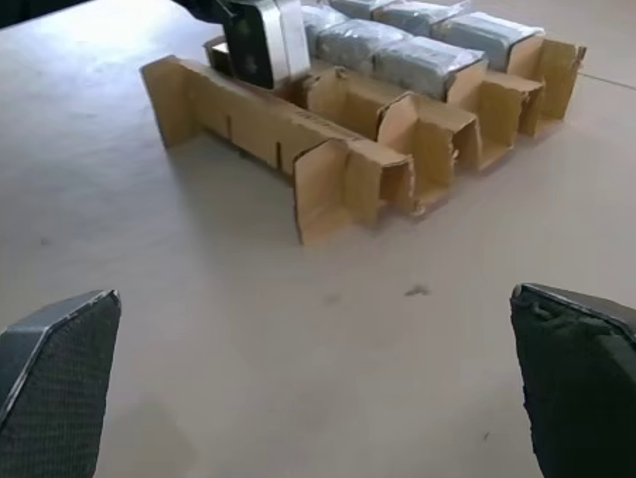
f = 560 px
camera-to-spot at [132, 24] distance ... 53 centimetres
the spot at [447, 74] distance to camera ... 28 centimetres
depth of the spot at [396, 7] ... 34 centimetres
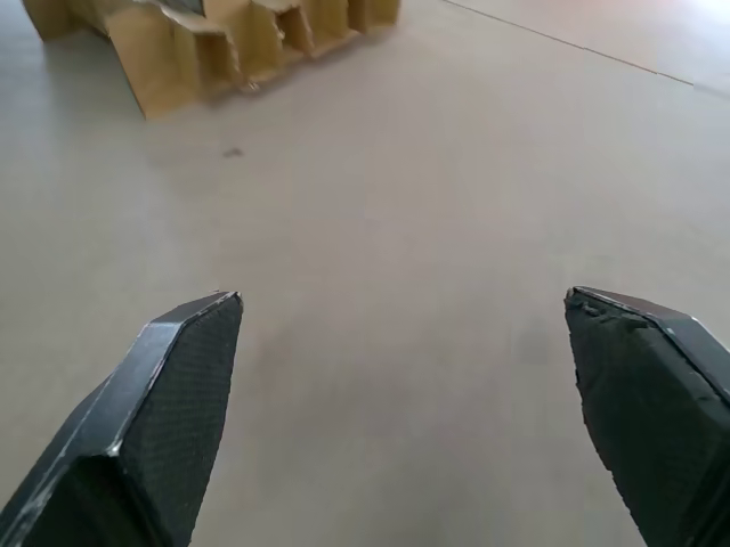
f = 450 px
camera-to-spot at [391, 394] distance ... 12 centimetres
the spot at [605, 313] distance to camera ... 8 centimetres
depth of the spot at [674, 70] ... 26 centimetres
